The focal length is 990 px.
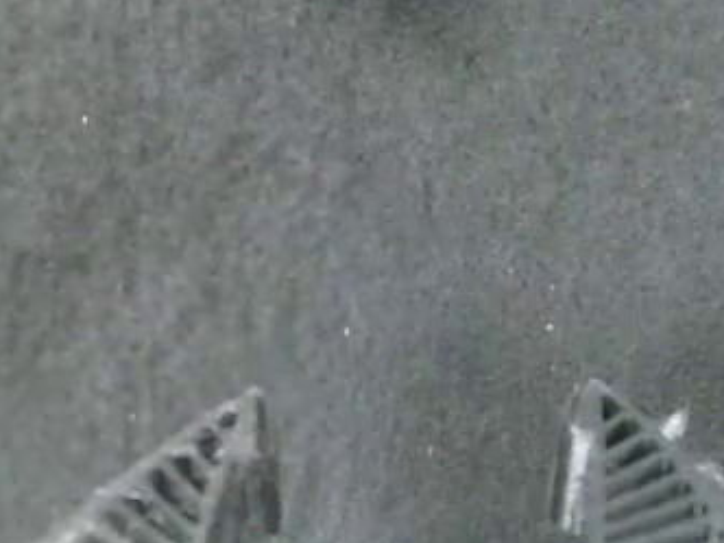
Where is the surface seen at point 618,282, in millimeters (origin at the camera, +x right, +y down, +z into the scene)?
(40, 2, 156)

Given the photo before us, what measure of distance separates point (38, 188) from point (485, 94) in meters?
0.077

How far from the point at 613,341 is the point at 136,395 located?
76 mm

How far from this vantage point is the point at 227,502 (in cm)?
10.9

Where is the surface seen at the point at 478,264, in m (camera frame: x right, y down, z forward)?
(0.019, -0.001, 0.159)

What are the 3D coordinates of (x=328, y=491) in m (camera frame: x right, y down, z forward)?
(-0.005, 0.034, 0.152)

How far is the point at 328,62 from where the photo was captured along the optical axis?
0.170 metres

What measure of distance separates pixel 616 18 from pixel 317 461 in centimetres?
8.8

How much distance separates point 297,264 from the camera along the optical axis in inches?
6.35

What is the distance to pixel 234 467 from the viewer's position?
113 mm

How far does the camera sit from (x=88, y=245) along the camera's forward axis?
0.166 m

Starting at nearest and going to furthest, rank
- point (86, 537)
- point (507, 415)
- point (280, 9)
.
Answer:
1. point (86, 537)
2. point (507, 415)
3. point (280, 9)

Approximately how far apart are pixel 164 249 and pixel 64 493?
42 mm

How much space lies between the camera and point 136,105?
0.563ft

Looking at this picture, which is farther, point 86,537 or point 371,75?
point 371,75

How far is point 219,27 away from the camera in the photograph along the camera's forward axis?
0.174m

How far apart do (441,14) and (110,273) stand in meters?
0.071

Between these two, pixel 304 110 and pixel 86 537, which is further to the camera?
pixel 304 110

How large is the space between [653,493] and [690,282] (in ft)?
0.191

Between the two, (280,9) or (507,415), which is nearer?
(507,415)

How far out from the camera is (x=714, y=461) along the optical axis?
0.148 m

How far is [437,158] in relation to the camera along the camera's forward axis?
164 millimetres

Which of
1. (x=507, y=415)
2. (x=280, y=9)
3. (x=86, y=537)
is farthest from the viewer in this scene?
(x=280, y=9)
